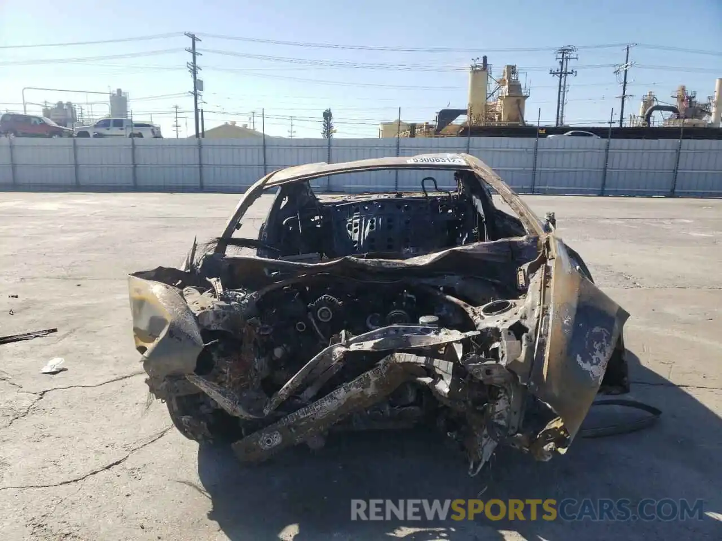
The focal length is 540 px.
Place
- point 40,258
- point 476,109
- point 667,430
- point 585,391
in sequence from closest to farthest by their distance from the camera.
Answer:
point 585,391 → point 667,430 → point 40,258 → point 476,109

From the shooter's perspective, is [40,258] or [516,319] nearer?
[516,319]

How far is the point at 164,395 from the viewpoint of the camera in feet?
8.73

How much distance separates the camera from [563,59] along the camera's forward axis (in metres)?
37.9

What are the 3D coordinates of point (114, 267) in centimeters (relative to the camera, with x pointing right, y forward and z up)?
(-369, 804, 4)

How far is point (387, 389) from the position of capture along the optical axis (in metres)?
2.50

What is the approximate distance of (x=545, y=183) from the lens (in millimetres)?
22000

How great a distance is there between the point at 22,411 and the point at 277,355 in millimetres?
2043

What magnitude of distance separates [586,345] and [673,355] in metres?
2.85

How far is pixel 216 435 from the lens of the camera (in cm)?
309

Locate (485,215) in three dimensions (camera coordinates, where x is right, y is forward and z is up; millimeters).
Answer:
(1062, 4562, 467)

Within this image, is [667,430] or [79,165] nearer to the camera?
[667,430]

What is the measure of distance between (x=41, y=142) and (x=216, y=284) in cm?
2630

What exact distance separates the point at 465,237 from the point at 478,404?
2271mm

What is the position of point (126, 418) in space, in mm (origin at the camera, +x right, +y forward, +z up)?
(-1589, 3631, -1001)

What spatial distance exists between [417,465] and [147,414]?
192 cm

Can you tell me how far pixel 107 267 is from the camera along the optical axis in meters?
8.05

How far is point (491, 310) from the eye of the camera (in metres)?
2.73

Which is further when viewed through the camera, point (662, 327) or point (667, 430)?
point (662, 327)

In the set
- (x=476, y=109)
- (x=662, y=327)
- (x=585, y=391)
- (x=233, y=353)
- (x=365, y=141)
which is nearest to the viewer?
(x=585, y=391)

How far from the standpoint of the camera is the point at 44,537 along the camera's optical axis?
97.8 inches

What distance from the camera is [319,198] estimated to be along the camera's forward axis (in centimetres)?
516

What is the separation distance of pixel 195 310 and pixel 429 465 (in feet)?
5.04
